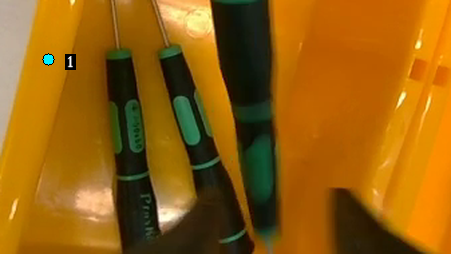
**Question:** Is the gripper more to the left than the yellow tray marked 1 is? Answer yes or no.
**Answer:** No.

